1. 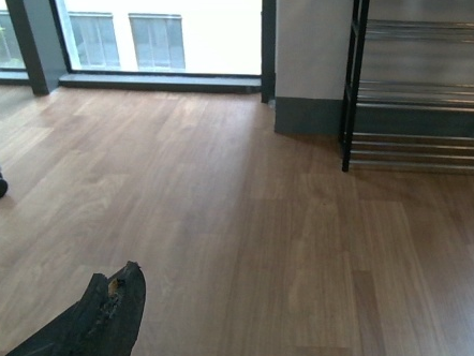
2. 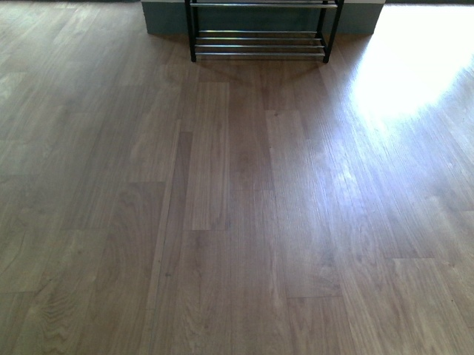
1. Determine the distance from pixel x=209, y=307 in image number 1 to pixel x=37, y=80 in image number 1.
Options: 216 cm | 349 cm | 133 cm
133 cm
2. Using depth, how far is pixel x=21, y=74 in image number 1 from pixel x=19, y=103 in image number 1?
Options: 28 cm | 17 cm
28 cm
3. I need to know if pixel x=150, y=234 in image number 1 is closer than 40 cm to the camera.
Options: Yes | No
No
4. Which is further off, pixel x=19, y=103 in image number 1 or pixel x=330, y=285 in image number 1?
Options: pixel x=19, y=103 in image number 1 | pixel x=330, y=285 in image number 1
pixel x=19, y=103 in image number 1
